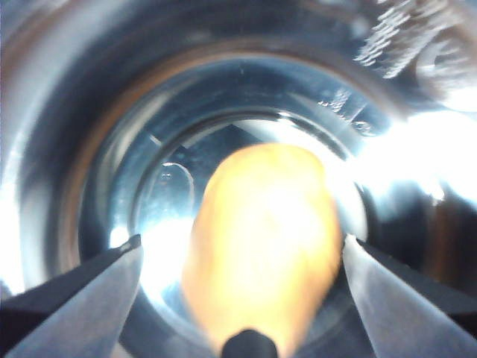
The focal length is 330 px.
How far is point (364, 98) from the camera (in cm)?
15.4
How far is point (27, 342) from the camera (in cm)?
6.7
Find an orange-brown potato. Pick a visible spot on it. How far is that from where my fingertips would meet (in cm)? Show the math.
Where the fingertips would meet: pixel (244, 242), depth ≈ 13.4 cm
Orange-brown potato: pixel (262, 262), depth ≈ 11.5 cm
Forward = object depth - fingertip depth = 11.5 - 13.4 = -1.9 cm
Right of the fingertips ≈ 0.6 cm
Down from the fingertips ≈ 0.3 cm
Total distance = sqrt(forward^2 + right^2 + down^2) = sqrt((-1.9)^2 + 0.6^2 + 0.3^2) = 2.0 cm
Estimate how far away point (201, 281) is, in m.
0.122
